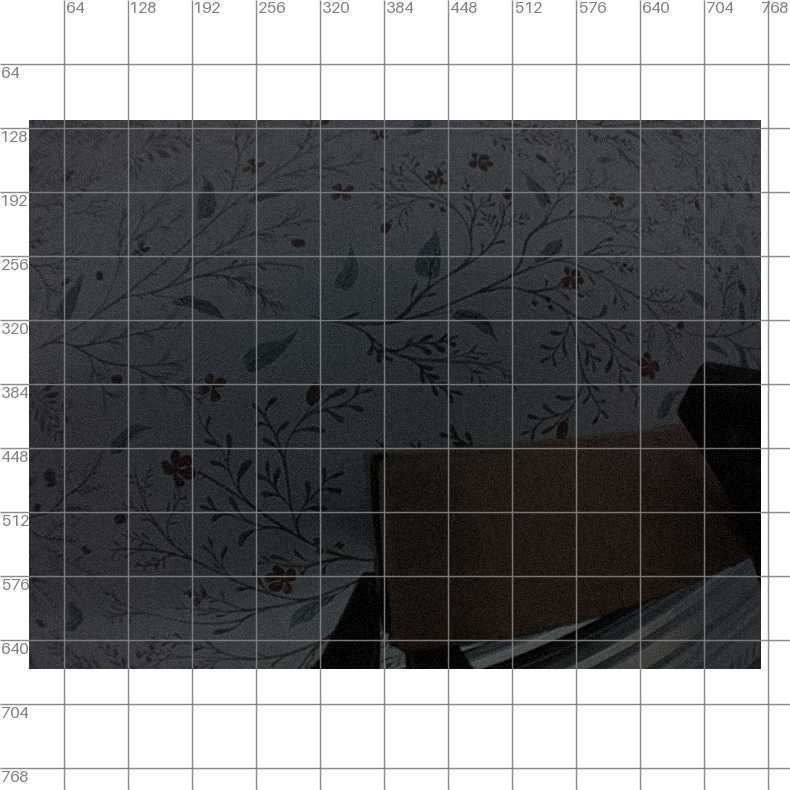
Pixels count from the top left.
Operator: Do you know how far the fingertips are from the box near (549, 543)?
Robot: approx. 4.2 centimeters
